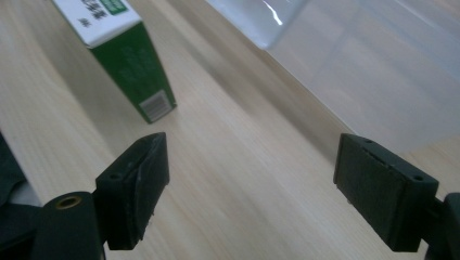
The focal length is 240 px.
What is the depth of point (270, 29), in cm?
15.1
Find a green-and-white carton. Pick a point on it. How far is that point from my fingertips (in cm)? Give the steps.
Where the fingertips would meet: at (248, 148), depth ≈ 11.2 cm
Green-and-white carton: at (105, 23), depth ≈ 10.4 cm
Forward = object depth − fingertip depth = 10.4 − 11.2 = -0.8 cm
Right of the fingertips ≈ -6.4 cm
Down from the fingertips ≈ -5.6 cm
Straight-line distance = √(forward² + right² + down²) = √((-0.8)² + (-6.4)² + (-5.6)²) = 8.5 cm
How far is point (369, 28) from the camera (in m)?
0.237
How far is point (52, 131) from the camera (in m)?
0.180
